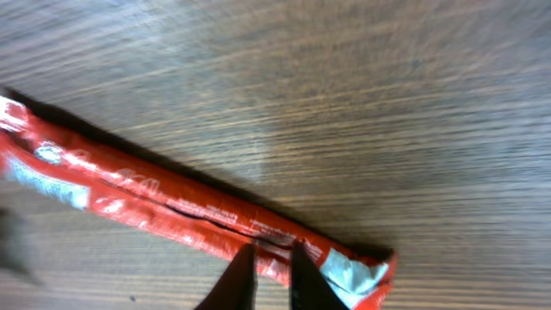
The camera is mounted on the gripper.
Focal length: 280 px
- How long would a straight line from the point at (432, 225) to the point at (90, 19) be?
Options: 3.1 cm | 6.1 cm | 11.9 cm | 23.3 cm
- 11.9 cm
- Camera-to-point at (432, 225) range?
Options: 6.3 cm | 9.2 cm
- 9.2 cm
- Could you work out the distance between the point at (98, 116) and the point at (245, 14)?
Options: 6.1 cm | 9.3 cm
- 6.1 cm
- what depth is the point at (510, 203) at
Options: 3.9 cm | 8.2 cm
- 8.2 cm
- Please tell me the depth of the point at (98, 116) as seen from the camera.
Options: 9.2 cm | 3.7 cm | 5.8 cm | 14.4 cm
- 9.2 cm
